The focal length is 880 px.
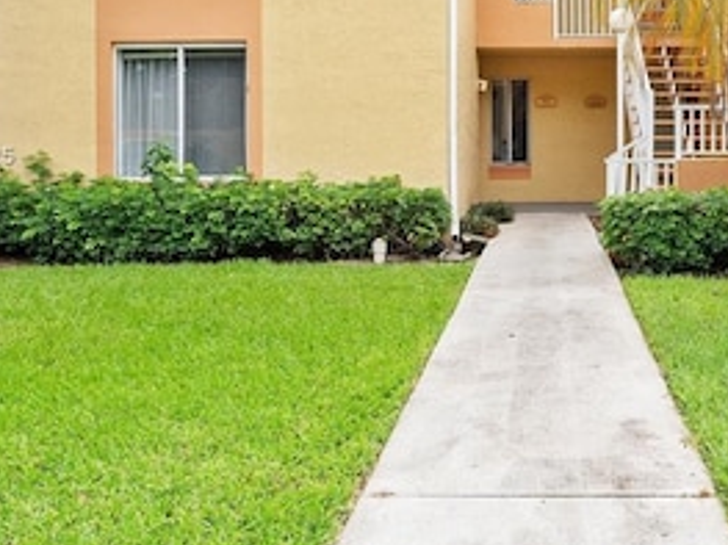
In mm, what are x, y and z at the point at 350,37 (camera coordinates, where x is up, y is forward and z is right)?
(3087, 11453, -165)

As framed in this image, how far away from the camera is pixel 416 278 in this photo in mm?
9568

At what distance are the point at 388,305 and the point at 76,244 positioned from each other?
4899 millimetres

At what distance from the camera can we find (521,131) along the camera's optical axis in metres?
16.7

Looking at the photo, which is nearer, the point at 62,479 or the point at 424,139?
the point at 62,479

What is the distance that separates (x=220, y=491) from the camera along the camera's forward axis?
445cm

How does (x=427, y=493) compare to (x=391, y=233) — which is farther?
(x=391, y=233)

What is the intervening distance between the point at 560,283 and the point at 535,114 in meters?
8.33

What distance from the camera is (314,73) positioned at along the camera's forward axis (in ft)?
38.1

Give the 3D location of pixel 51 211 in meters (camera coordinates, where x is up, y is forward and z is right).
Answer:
(0.80, 11.49, -3.63)

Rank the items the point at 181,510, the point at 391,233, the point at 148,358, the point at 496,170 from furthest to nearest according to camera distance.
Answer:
1. the point at 496,170
2. the point at 391,233
3. the point at 148,358
4. the point at 181,510

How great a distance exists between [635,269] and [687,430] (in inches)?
191

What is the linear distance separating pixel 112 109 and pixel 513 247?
556cm

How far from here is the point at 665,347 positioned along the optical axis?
6444 millimetres

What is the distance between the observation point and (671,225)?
908 centimetres

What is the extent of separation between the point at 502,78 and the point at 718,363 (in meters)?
11.6

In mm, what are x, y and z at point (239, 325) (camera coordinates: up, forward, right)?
(-397, 7674, -962)

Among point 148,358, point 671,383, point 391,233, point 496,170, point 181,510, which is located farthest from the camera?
point 496,170

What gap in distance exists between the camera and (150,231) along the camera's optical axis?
11305 millimetres

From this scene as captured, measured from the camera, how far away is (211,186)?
11.5 metres

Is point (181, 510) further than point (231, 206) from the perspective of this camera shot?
No

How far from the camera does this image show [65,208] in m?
11.4

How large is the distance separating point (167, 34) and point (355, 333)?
6351mm
